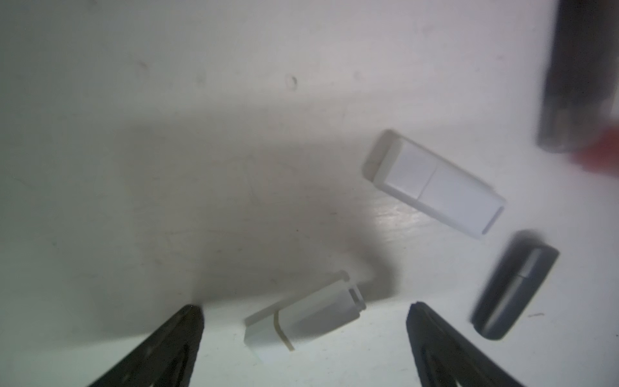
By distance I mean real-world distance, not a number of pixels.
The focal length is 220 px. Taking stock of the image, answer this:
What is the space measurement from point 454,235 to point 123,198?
5.37 inches

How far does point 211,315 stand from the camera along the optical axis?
99mm

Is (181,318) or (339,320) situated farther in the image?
(339,320)

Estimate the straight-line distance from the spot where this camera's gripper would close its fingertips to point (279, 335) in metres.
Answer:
0.02

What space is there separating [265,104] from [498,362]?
185 mm

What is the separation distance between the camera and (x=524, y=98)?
0.266 ft

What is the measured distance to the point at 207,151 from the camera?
0.08 metres

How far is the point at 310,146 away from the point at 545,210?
0.11 metres

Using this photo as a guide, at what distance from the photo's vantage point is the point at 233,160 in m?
0.08

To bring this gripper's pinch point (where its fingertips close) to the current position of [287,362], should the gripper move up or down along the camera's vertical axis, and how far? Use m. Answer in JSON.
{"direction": "down", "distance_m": 0.032}

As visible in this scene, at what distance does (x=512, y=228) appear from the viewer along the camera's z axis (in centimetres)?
10.0

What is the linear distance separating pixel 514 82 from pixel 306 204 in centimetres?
8.7

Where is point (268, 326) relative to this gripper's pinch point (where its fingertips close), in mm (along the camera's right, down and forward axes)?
(-18, 9, 7)

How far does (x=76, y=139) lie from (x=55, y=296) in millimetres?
64

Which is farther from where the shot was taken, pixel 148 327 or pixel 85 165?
pixel 148 327

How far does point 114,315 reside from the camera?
0.307ft

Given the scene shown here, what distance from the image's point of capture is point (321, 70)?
0.237 feet

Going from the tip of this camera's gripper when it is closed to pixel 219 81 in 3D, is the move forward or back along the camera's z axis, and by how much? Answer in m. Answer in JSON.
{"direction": "back", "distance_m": 0.024}

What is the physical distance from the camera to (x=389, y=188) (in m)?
0.08

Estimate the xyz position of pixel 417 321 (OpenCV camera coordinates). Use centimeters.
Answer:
(4.5, 5.0, 8.8)

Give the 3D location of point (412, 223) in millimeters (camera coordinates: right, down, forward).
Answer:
(46, 13, 95)

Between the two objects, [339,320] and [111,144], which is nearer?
[111,144]

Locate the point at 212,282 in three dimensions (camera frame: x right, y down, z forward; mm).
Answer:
(-41, 37, 94)

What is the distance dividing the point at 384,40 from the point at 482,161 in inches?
2.37

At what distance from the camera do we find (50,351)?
0.10 m
